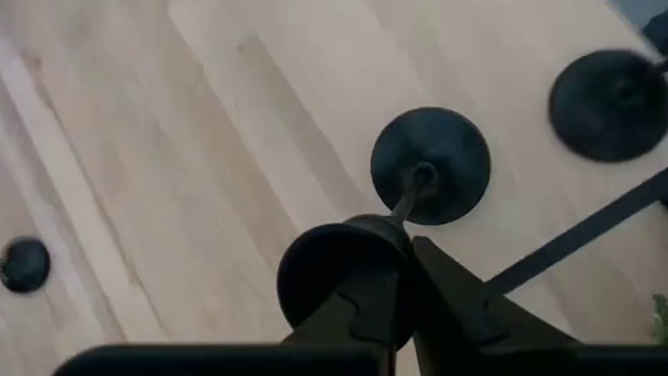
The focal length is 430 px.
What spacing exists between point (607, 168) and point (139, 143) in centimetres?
47.4

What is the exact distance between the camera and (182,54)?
0.51m

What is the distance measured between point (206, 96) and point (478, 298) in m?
0.47

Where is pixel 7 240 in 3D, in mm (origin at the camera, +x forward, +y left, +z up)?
(553, 406, -65)

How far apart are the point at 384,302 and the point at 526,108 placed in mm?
233

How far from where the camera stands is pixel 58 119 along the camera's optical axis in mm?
548

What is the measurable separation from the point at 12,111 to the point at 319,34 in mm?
481

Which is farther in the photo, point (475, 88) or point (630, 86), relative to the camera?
point (475, 88)

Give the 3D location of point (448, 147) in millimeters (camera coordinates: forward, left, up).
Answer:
(235, -64, 23)

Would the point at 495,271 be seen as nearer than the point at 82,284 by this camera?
Yes

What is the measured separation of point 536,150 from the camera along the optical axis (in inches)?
10.21

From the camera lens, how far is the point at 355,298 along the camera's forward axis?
0.238ft

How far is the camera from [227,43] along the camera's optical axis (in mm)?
493

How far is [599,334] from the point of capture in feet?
1.22

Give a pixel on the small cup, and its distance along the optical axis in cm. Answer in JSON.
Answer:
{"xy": [328, 274], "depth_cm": 10.2}

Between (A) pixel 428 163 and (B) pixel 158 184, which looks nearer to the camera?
(A) pixel 428 163

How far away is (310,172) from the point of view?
0.46 metres

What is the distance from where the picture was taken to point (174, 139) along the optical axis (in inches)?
19.74
